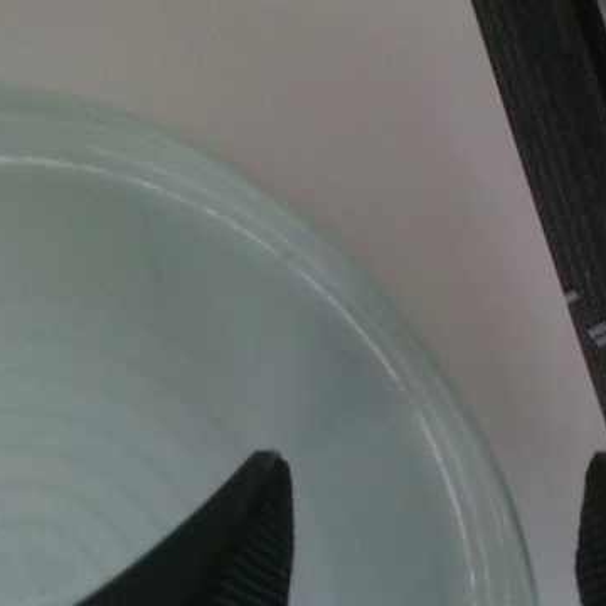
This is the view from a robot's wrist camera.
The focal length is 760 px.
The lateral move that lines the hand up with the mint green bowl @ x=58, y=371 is 69 mm left.
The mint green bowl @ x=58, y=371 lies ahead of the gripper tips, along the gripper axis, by 29 mm.
